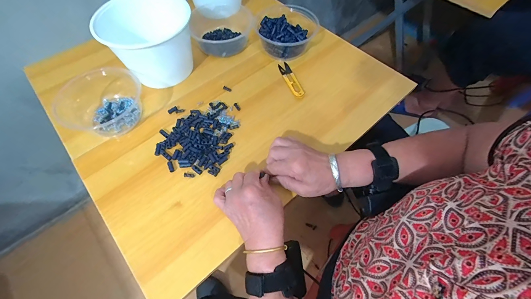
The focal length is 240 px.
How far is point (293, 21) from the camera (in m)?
0.484
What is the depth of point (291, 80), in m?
0.471
